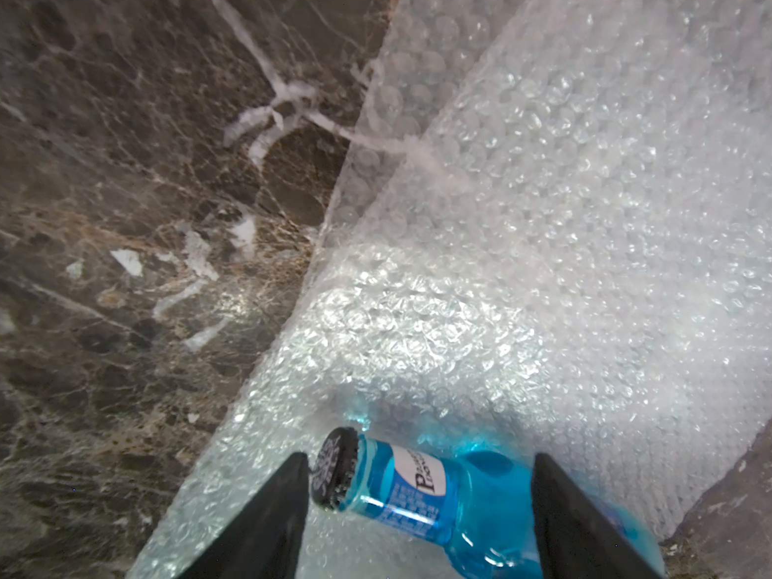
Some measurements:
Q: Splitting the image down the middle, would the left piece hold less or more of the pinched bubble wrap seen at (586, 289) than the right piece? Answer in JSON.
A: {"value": "less"}
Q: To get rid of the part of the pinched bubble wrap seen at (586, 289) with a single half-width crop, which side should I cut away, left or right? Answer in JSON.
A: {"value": "right"}
